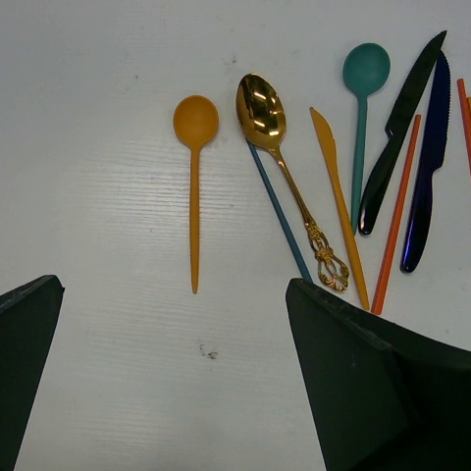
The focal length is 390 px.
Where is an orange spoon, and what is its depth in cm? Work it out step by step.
Location: (193, 177)
Endpoints: (195, 95), (195, 292)
Span in pixels = 292 - 95 = 197 px
Actual span: about 17.6 cm
Depth = focal length * actual span / span in pixels = 390 * 17.6 / 197 = 34.8 cm
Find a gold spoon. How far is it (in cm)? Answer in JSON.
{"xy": [275, 137], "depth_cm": 33.7}
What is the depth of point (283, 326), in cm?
32.3
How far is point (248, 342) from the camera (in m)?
0.322
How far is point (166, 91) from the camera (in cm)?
36.6
